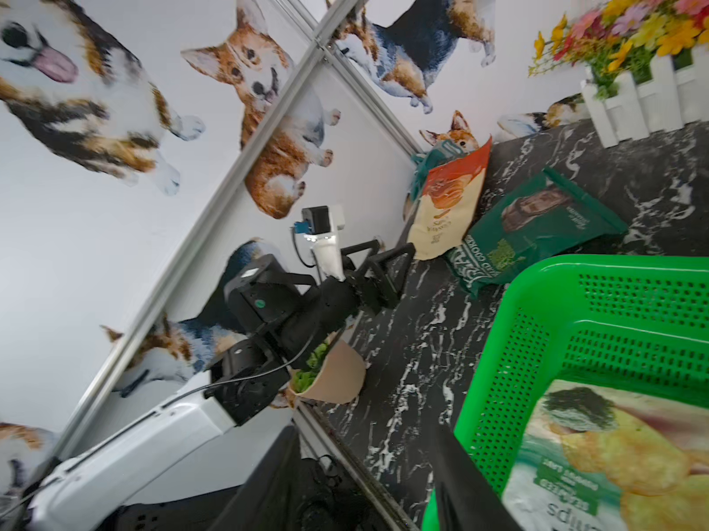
[request] Give the range difference of pixel (29,108) relative to the bag near (644,459). Measure in mm.
[reply] 261 millimeters.
[request] From this vantage point, how far off is the basket near (644,285)? Measure in mm.
[reply] 301 millimeters.
[request] What's the range from the camera to pixel (509,247)? Measure in mm.
[reply] 492 millimeters.
[request] Depth estimate for pixel (505,113), please. Measure in mm.
[reply] 664 millimeters.
[request] Work out how far the bag near (644,459) is from pixel (29,108). Measure in mm.
[reply] 915 millimeters.
[request] Determine whether pixel (274,48) is located at a distance greater than 400 millimeters from the camera. (Y/N)
[reply] Y.
[request] does pixel (285,285) exceed 700 millimeters in distance from the camera
(Y/N)
[reply] N.
[request] Looking at this photo, is pixel (525,379) or pixel (396,97) farther from where the picture was taken?
[reply] Pixel (396,97).
